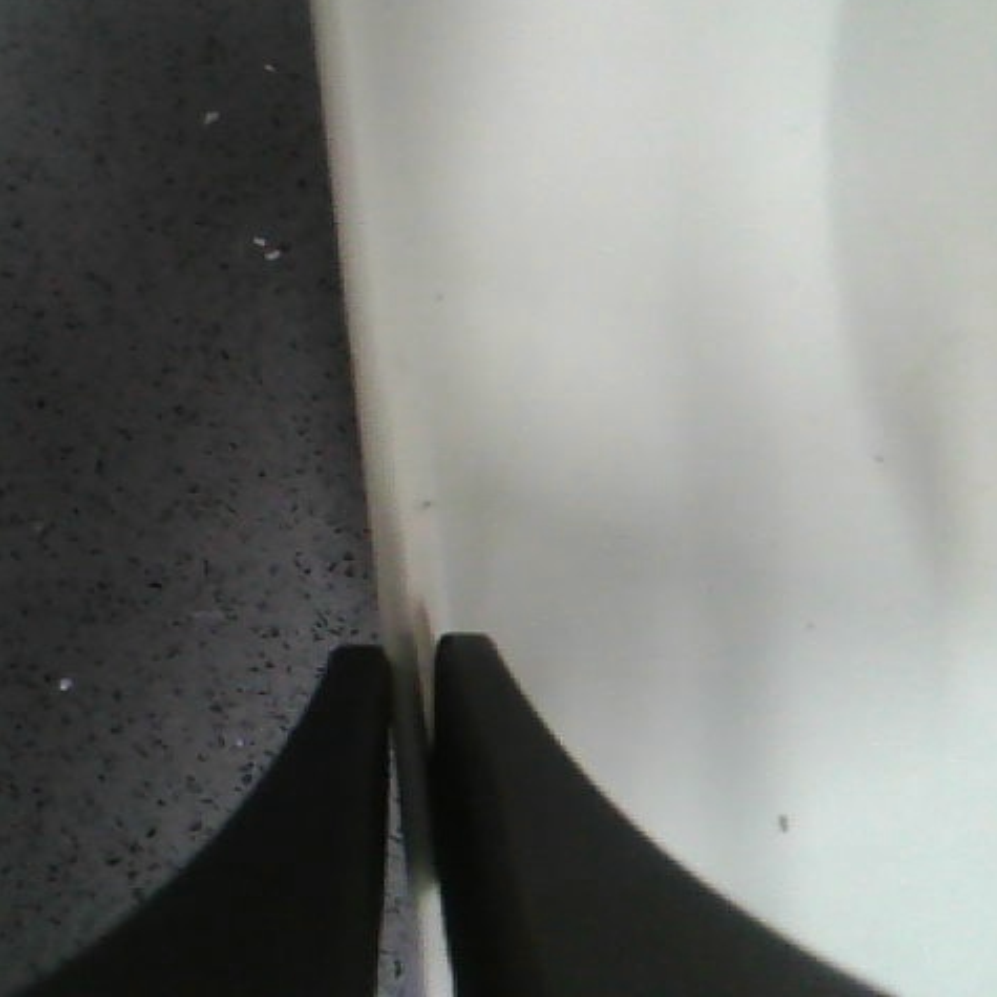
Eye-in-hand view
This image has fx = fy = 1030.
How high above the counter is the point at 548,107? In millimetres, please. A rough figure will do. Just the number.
99

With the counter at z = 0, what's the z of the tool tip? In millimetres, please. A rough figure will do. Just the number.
126

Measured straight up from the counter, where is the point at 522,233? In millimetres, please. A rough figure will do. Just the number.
95

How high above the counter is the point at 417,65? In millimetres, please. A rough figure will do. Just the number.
99

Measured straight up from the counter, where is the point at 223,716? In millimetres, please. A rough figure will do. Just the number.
0

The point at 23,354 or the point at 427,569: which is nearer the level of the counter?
point at 23,354

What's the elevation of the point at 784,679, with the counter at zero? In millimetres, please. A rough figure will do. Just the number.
89

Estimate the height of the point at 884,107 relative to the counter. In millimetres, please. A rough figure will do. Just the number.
109

